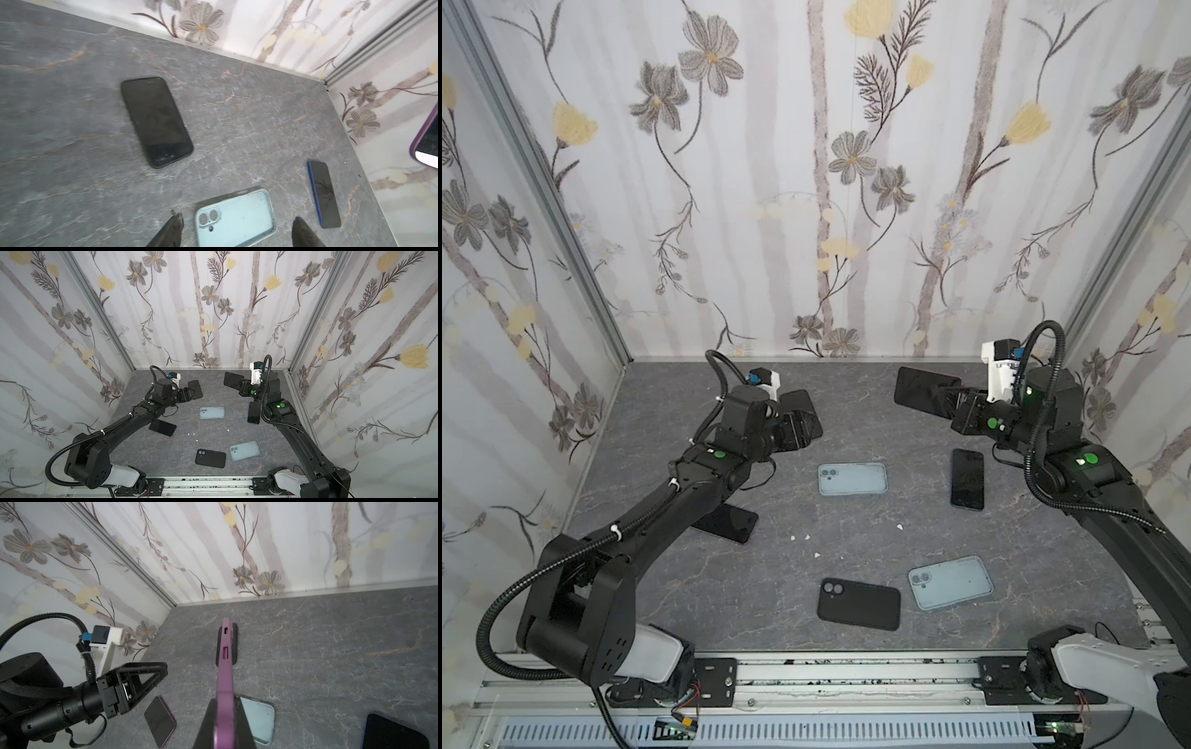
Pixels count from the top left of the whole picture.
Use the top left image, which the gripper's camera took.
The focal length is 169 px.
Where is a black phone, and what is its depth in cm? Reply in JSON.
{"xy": [156, 121], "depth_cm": 28.4}
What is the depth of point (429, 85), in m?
0.51
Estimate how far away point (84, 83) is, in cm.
25.9
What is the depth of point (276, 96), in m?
0.50
